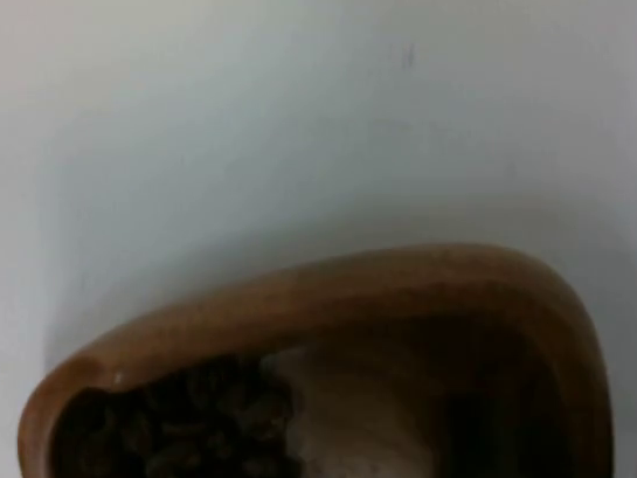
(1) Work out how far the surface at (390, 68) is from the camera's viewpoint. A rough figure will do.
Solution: about 14 cm
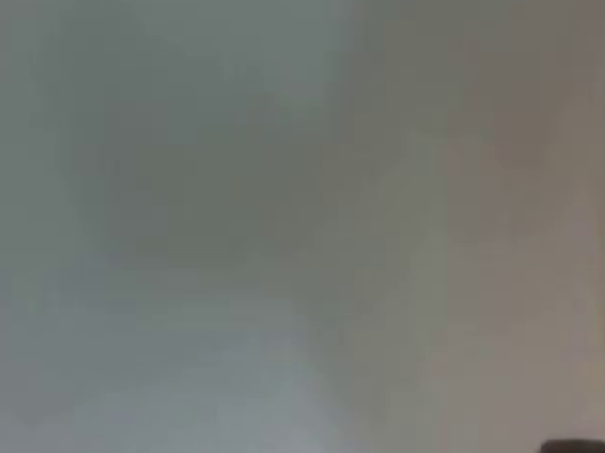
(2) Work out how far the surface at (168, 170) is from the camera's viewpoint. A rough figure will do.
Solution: about 16 cm
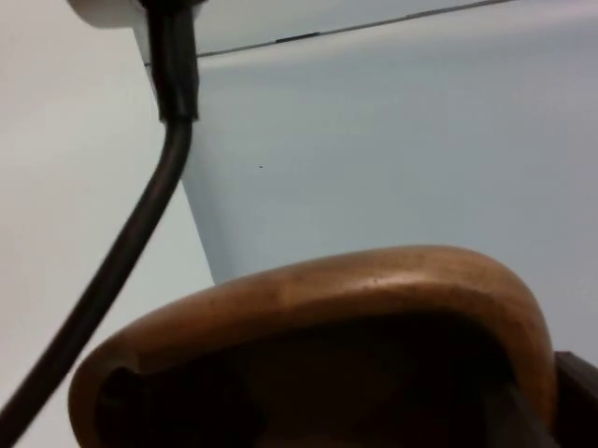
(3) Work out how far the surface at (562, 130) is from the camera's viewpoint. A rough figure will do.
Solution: about 43 cm
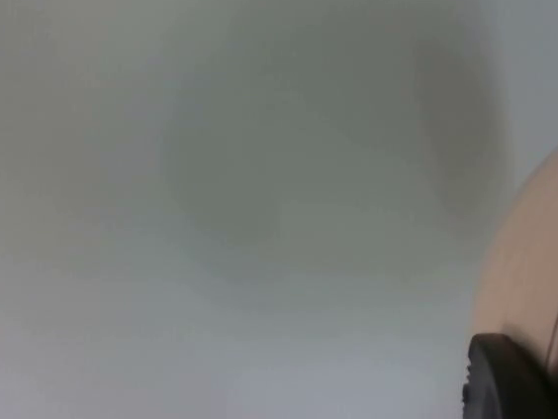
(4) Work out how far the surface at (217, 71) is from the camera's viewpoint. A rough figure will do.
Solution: about 23 cm
